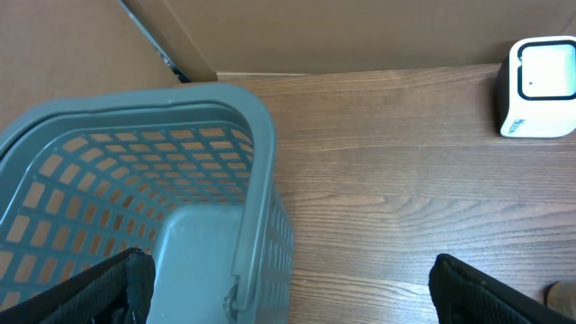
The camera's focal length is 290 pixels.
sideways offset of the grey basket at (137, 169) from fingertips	202 mm to the left.
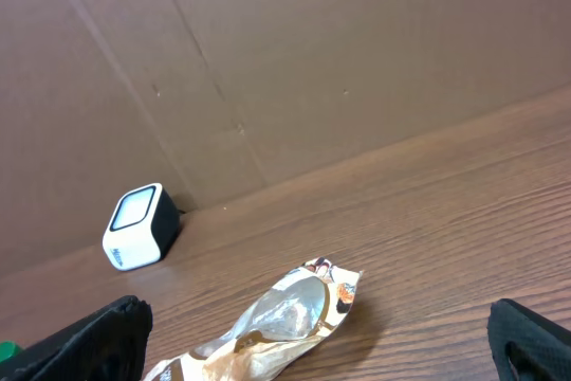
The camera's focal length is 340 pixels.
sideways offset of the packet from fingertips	22 mm to the left.
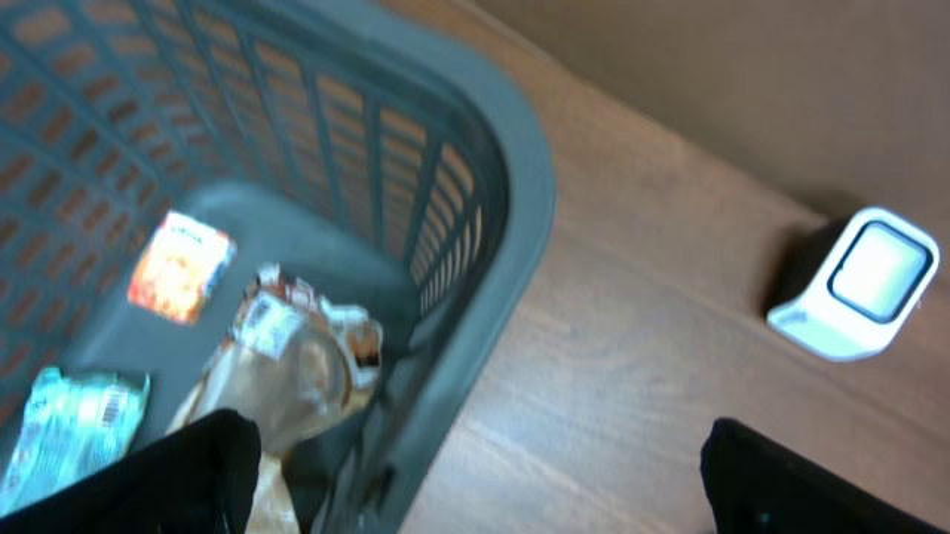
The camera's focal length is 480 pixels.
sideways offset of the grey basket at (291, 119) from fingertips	108 mm to the left.
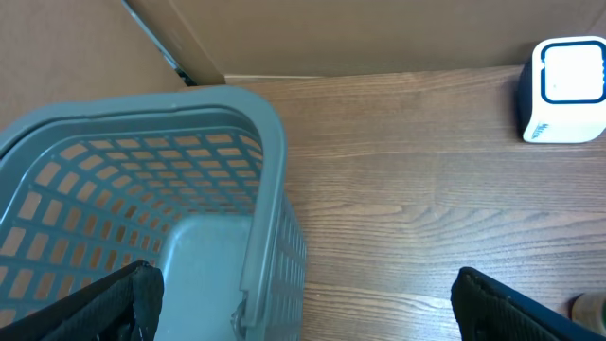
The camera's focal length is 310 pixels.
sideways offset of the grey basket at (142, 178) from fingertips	202 mm to the left.
